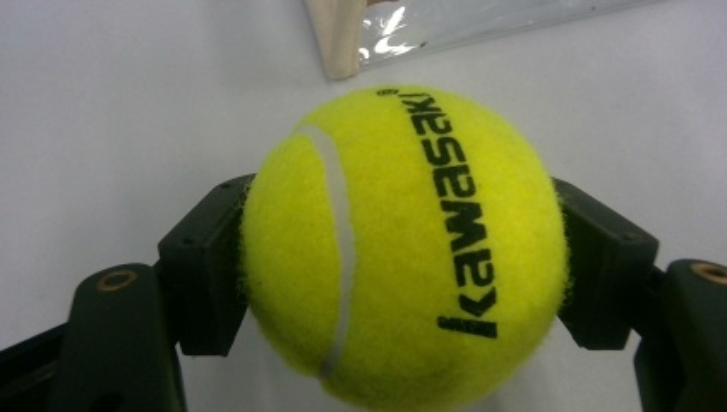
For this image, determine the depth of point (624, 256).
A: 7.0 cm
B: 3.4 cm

A

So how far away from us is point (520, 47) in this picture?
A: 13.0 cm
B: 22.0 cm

A

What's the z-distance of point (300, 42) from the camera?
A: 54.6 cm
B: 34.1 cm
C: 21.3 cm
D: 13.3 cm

D

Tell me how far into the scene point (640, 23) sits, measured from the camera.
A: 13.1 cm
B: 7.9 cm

A

